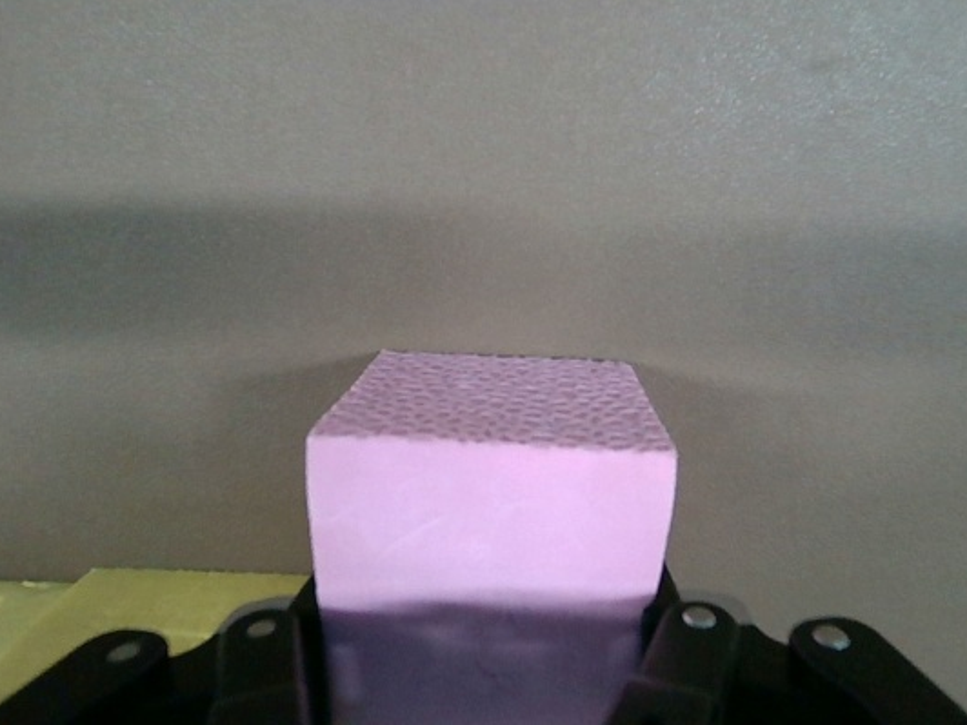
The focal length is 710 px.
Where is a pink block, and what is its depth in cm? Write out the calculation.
Position in the image: (493, 493)
Edges: (313, 537), (666, 537)
Size in pixels = 666 - 313 = 353 px
Real size: about 5.7 cm
Depth = focal length * real size / size in pixels = 710 * 5.7 / 353 = 11.5 cm
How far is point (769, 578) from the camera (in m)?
0.187
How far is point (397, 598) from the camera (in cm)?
11.4
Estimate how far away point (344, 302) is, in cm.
16.8
